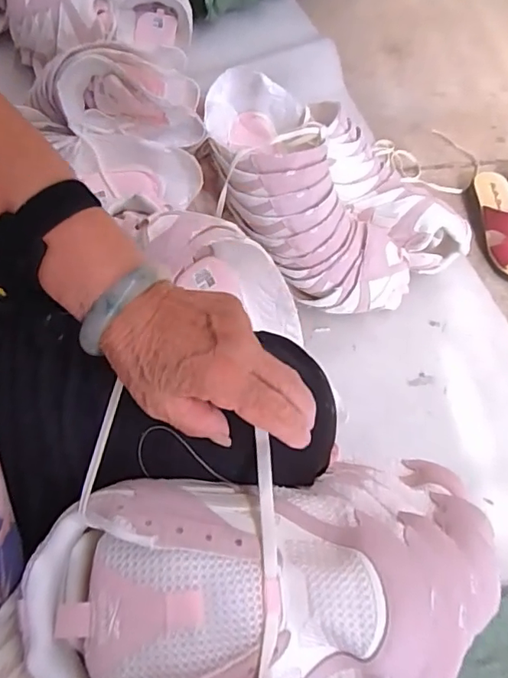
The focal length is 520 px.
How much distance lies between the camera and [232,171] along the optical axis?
2.220 ft

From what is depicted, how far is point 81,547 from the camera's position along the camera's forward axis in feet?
1.097

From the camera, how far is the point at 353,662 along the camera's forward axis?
31.0 centimetres

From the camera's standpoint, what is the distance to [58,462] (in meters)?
0.349

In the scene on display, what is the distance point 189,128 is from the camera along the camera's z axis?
0.710 metres

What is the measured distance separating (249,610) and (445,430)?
58.1cm

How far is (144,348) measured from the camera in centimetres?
27.3

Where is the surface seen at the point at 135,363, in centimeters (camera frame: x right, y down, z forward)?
(-6.5, 0.9, 27.5)

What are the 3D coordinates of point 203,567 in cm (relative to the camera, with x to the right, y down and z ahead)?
(-3.0, 11.6, 30.0)

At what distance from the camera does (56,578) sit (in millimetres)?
312

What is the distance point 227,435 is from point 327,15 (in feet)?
3.975

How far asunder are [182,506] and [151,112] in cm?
58.9

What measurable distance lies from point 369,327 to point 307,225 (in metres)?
0.223

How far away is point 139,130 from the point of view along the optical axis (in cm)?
72.7

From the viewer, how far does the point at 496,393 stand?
0.833 metres

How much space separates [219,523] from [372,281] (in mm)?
502

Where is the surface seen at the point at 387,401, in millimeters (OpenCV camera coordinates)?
(192, 79, 820)
